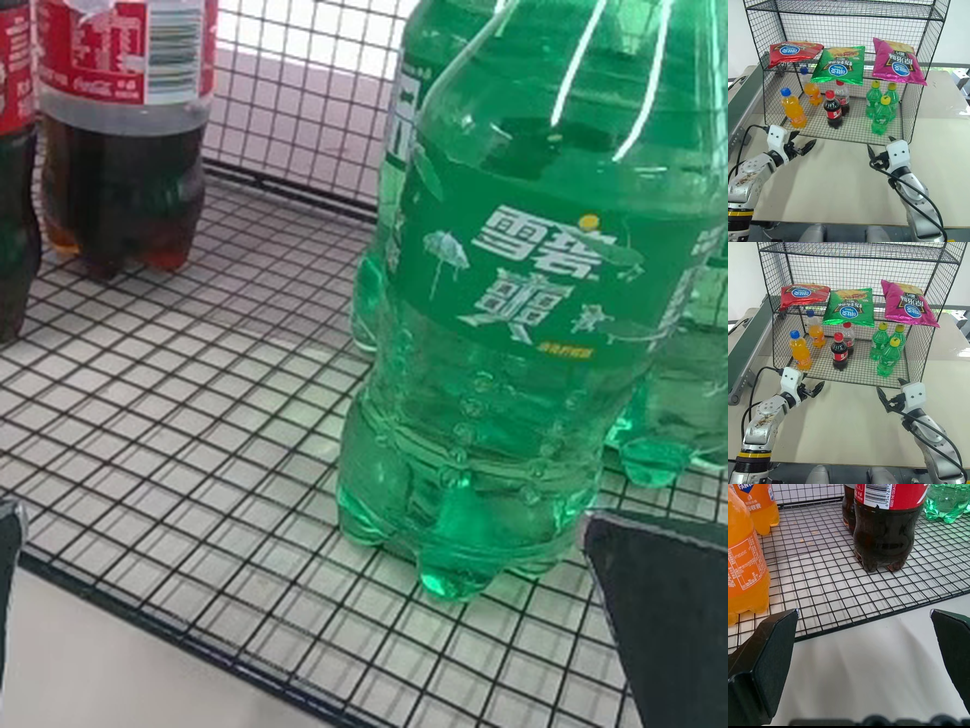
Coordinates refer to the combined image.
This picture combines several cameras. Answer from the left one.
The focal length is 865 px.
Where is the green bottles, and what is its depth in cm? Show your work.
Position in the image: (532, 284)
Edge pixels: (399, 215), (694, 283)
Size in pixels = sqrt((694 - 399)^2 + (283 - 215)^2) = 303 px
Physical size ≈ 6.0 cm
Distance = focal length * physical size / size in pixels = 865 * 6.0 / 303 = 17.1 cm
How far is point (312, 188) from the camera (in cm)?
45.5
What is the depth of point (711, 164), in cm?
15.8
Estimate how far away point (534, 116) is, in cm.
15.9
